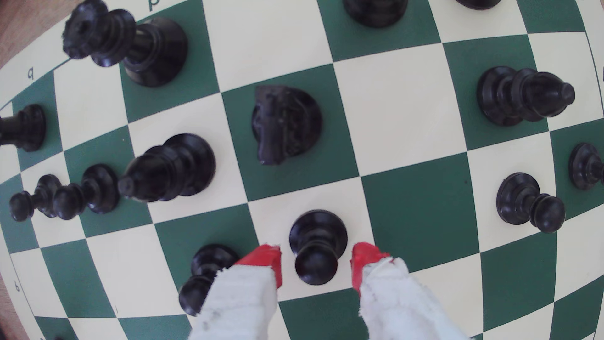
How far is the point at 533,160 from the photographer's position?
120mm

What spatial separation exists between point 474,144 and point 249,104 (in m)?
0.075

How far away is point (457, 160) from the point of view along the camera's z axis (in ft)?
0.399

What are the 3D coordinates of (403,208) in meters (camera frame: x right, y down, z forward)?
(0.028, 0.010, 0.125)

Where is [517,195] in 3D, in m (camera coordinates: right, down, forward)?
(0.067, 0.006, 0.114)

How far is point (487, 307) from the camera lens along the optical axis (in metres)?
0.130

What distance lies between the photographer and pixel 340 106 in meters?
0.120

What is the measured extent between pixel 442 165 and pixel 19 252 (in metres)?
0.201

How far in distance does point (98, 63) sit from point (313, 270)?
82 millimetres

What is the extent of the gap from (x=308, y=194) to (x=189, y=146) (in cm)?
4.1

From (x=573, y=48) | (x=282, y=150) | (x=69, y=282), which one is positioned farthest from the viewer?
(x=69, y=282)

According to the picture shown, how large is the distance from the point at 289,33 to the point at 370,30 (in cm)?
2.6

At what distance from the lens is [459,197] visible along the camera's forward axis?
0.123 metres

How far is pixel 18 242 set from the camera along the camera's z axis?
0.441 feet

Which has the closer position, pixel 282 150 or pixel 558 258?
pixel 282 150

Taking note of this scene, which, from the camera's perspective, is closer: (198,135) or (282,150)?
(282,150)

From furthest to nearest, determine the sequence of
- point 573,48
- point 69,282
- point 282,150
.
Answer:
point 69,282 > point 573,48 > point 282,150

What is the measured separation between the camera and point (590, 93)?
115 mm

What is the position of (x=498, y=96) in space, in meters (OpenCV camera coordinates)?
(0.057, -0.026, 0.108)

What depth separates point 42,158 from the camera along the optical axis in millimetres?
127

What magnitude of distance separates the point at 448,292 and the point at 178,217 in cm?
10.0

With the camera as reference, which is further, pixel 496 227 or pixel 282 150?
pixel 496 227

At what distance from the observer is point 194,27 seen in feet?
0.385
